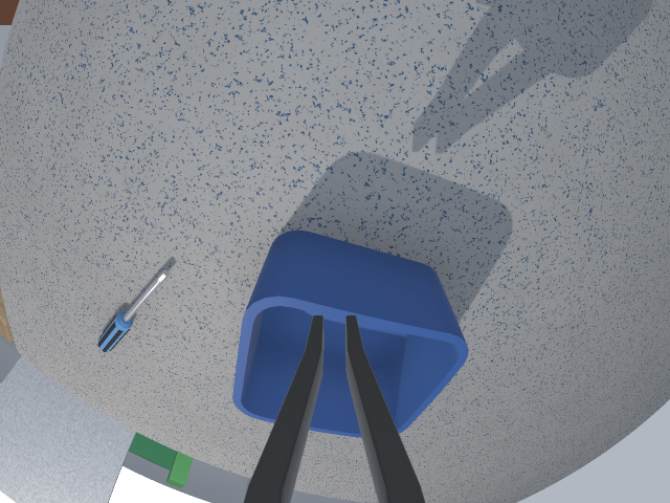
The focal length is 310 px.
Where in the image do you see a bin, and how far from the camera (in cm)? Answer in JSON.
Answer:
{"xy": [338, 293], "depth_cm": 15.7}

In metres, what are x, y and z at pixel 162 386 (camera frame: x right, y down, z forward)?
(-0.202, 0.158, 0.307)

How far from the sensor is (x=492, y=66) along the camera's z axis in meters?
0.148

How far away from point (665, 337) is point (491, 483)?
460mm

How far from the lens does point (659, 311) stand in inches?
9.78

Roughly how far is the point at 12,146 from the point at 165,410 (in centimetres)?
35.8

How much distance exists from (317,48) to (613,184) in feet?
0.797

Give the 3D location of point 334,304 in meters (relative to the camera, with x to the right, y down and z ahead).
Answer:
(0.000, 0.025, 0.149)

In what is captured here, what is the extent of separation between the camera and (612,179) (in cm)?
17.6

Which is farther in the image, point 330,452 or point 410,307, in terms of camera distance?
point 330,452

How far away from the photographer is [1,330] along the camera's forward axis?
0.759m

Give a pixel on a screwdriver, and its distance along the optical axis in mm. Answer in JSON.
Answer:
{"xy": [125, 319], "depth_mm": 238}

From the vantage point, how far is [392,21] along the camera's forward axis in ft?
0.459

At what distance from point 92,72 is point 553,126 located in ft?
1.039

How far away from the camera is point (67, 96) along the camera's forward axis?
152mm

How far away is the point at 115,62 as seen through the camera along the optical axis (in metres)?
0.145

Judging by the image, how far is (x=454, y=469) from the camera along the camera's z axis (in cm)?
42.0

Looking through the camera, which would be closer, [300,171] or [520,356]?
[300,171]
